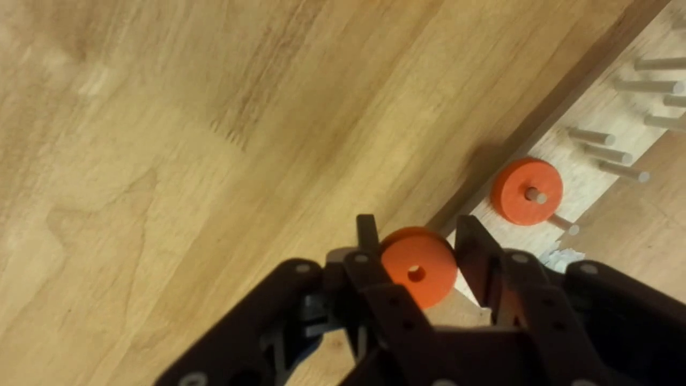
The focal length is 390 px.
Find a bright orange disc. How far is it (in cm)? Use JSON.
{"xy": [529, 173], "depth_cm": 20.8}
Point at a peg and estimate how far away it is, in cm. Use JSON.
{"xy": [620, 170], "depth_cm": 21.2}
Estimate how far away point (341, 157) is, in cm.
21.6
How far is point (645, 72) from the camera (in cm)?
21.2
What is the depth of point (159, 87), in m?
0.197
